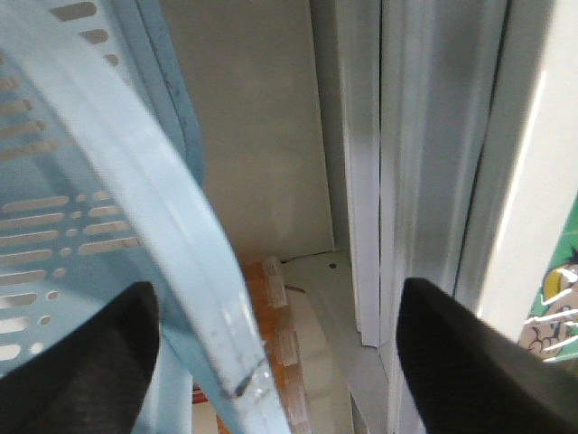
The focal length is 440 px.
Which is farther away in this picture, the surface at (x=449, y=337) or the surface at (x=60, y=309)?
the surface at (x=60, y=309)
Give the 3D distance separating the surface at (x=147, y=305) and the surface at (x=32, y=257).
approx. 21.8 cm
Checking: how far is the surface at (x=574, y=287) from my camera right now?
approx. 18.4 cm
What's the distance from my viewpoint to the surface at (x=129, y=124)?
approx. 7.6 cm
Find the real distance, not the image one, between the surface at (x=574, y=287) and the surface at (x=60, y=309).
approx. 25.7 cm
